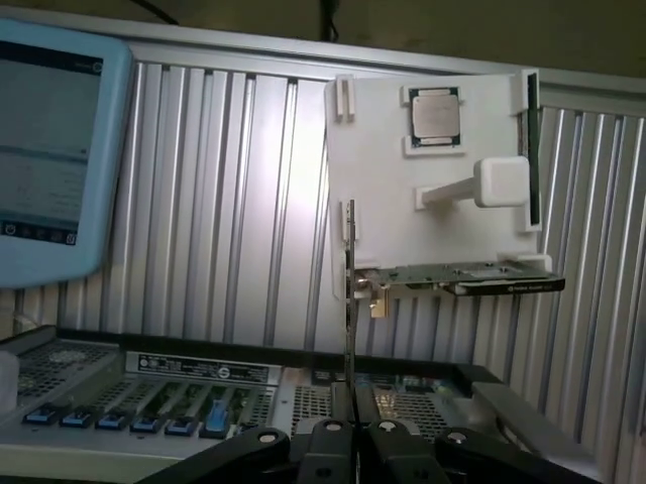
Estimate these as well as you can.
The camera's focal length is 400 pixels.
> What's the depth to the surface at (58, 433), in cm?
22.4
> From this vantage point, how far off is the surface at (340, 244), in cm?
37.8
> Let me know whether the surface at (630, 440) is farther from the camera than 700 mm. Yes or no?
no
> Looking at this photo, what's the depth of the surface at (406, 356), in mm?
385
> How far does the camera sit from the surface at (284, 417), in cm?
26.9
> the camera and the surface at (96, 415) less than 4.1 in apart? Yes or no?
no
